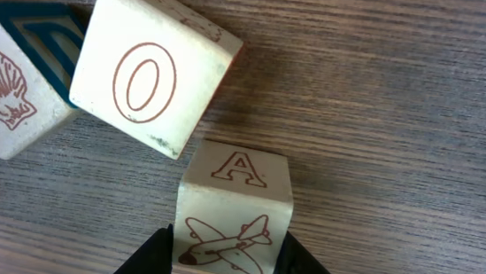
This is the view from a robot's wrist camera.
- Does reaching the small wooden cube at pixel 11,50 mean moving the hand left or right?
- Left.
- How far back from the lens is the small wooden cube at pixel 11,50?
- Approximately 0.065 m.
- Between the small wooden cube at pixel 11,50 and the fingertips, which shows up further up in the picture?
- The small wooden cube at pixel 11,50.
